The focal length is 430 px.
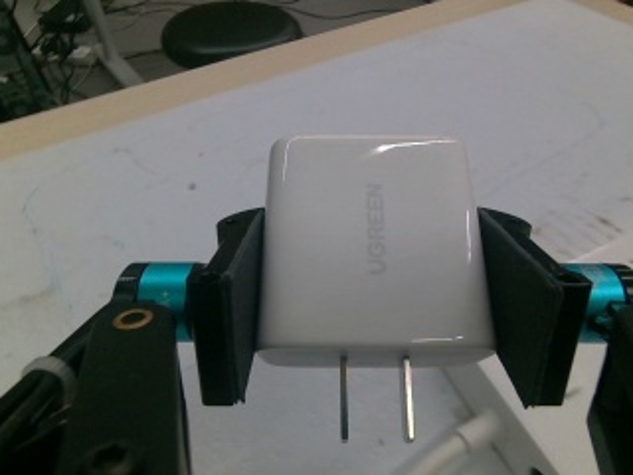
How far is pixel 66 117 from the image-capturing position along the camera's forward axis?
35.4 centimetres

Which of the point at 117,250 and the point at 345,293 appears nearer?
the point at 345,293

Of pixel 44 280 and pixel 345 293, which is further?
pixel 44 280

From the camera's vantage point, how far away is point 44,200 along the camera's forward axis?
0.886ft

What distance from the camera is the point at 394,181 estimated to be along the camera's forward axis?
0.269ft

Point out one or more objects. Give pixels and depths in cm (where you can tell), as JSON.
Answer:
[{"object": "white charger", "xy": [370, 260], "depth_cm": 7.5}, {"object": "white cord", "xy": [465, 440]}]

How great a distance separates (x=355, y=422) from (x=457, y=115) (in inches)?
10.07

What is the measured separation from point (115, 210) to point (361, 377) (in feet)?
0.582

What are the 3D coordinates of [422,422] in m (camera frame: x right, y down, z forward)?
(0.046, 0.081, 0.186)

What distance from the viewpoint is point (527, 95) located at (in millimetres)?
364

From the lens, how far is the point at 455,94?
1.188 ft

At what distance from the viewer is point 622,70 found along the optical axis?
0.401m

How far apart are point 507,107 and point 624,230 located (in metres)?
0.140

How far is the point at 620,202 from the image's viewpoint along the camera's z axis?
11.03 inches

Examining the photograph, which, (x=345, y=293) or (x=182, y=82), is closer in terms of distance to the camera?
(x=345, y=293)

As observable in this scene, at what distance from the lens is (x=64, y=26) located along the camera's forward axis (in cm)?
173.7

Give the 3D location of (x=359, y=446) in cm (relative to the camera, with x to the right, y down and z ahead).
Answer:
(1.8, 8.8, 18.0)

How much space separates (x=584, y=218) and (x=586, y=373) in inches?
5.32
